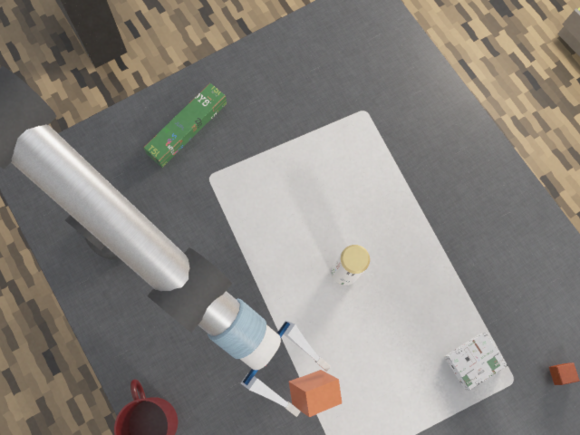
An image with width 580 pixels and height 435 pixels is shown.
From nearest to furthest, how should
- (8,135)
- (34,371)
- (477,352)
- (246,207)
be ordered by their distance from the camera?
1. (8,135)
2. (477,352)
3. (246,207)
4. (34,371)

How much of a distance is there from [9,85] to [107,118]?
58.7cm

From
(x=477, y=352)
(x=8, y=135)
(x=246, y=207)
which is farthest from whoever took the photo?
(x=246, y=207)

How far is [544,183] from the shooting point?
218.0 centimetres

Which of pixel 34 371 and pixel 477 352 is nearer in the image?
pixel 477 352

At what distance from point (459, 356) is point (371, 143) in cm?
46.6

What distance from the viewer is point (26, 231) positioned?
115.6cm

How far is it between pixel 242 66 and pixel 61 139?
64.6 centimetres

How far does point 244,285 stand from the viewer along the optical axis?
114.9 cm

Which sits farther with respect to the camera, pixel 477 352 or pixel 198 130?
pixel 198 130

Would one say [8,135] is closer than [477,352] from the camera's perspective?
Yes

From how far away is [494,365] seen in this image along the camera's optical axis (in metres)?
1.103

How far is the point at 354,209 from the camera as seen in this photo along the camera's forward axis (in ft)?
3.947

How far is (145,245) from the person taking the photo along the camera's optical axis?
2.481 ft

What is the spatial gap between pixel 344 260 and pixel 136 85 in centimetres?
147.2

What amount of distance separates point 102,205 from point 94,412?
1387mm

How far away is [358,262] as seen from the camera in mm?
1036

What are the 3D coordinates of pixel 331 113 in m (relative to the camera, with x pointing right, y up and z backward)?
(0.089, 0.224, -1.260)

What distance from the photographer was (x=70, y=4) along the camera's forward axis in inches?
73.12

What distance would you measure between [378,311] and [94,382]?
3.840 feet

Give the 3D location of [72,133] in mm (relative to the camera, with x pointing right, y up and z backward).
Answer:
(-457, 176, -1218)

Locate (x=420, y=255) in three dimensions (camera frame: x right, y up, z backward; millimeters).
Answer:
(264, -76, -1184)

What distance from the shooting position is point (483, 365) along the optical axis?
1102mm
